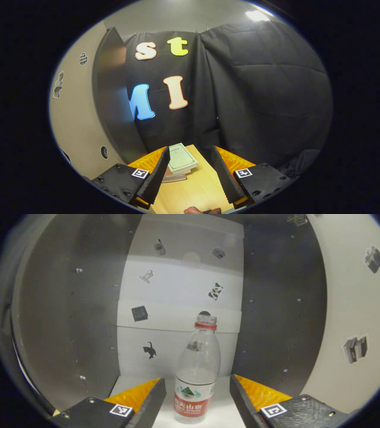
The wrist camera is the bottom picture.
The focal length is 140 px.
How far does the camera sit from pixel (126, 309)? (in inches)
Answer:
13.9 inches
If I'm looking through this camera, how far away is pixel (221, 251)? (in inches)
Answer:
15.5 inches
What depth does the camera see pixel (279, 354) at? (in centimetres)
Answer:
25.5 centimetres
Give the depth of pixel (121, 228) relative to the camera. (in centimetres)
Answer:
21.5 centimetres
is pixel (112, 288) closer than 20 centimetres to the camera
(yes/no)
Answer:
no
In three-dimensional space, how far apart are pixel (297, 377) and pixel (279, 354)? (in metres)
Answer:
0.080 metres
